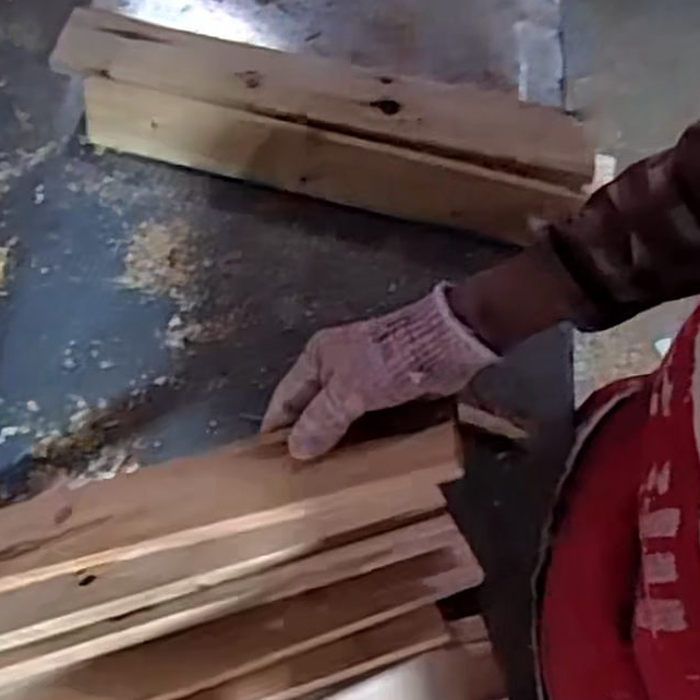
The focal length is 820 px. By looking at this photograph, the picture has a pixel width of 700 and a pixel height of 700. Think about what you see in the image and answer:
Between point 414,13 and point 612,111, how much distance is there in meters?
0.811

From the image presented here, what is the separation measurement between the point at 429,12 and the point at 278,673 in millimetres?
707

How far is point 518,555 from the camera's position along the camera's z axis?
0.684 meters

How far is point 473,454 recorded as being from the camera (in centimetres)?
72.0

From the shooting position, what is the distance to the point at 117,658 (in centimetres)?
60.3

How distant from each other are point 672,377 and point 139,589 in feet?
1.500

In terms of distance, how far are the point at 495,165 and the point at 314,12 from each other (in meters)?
0.312

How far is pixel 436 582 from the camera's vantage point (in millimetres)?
643

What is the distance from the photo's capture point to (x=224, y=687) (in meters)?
0.608

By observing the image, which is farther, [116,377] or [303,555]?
[116,377]

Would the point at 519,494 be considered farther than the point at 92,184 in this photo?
No

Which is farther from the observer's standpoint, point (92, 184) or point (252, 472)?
point (92, 184)

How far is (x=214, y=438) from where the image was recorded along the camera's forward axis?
718 mm

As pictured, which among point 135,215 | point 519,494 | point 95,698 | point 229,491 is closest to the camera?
point 229,491

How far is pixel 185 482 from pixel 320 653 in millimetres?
176

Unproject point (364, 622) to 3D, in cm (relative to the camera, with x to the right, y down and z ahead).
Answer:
(1.1, 20.8, 62.9)

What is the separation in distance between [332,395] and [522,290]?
0.131m

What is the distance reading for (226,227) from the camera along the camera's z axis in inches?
30.97

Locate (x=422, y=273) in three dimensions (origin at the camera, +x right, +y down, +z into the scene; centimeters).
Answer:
(6.8, -7.2, 76.6)

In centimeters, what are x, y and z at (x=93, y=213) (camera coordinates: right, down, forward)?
(-24.6, -13.1, 78.8)

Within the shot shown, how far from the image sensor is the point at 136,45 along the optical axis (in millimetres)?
781

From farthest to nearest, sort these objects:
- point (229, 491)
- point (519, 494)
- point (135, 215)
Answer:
point (135, 215) → point (519, 494) → point (229, 491)

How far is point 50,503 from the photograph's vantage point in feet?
1.970
